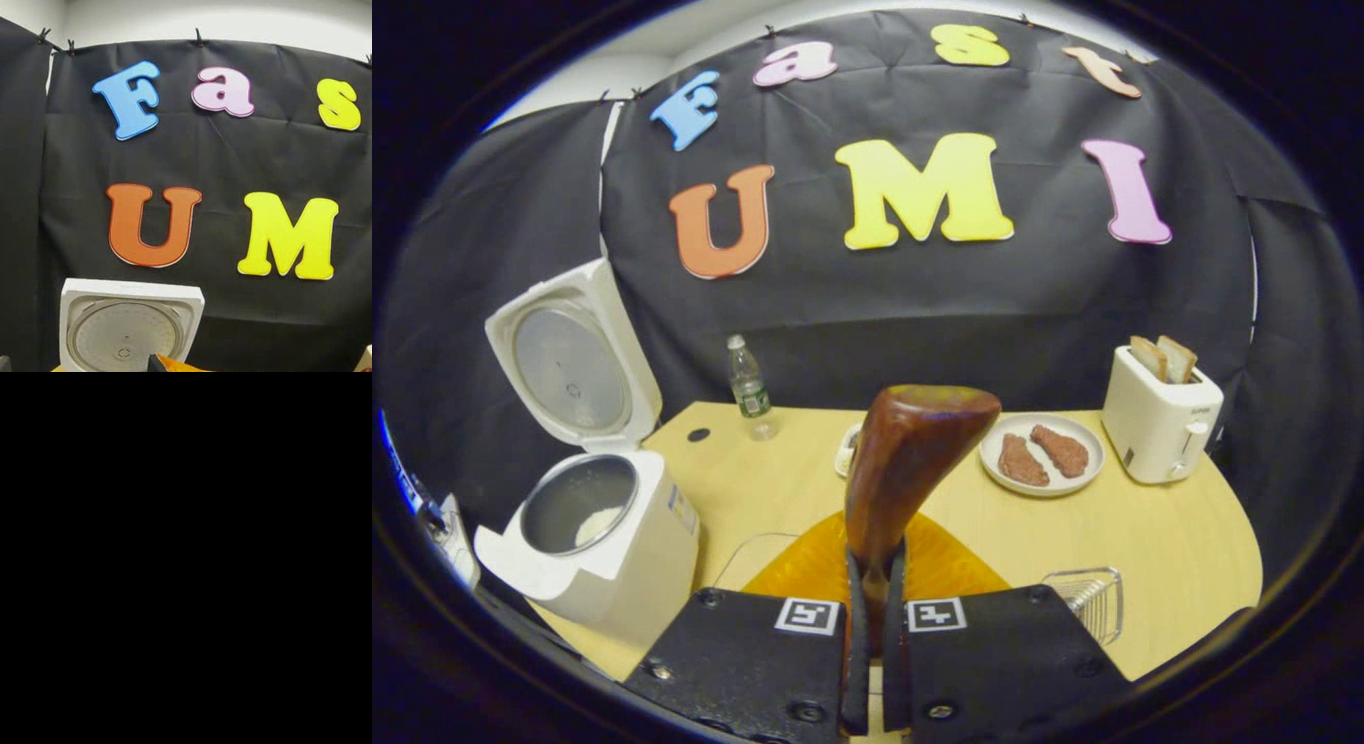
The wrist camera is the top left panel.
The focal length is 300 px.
Query: If I'm looking through this camera, how far away is the point at (192, 290) (inches)? No need to be exact. Just the number.
Result: 16
Query: what is distance of the point at (299, 181) to the camera
In inches, please. No need to be exact. Just the number.
Result: 37
Query: What is the distance between the camera and the point at (132, 336) (inches)? No need to be exact. Just the number.
Result: 16
Query: Find the distance between the point at (189, 358) and the camera. In inches, please. No need to be exact. Just the number.
Result: 32
Query: Is the point at (193, 192) in excess of 80 inches from the lens?
Result: no
Query: depth from camera for the point at (46, 311)
In inches, please. No need to be exact. Just the number.
Result: 34
Query: Give the depth of the point at (81, 201) relative to the camera. In inches, please. No need to be exact. Just the number.
Result: 37
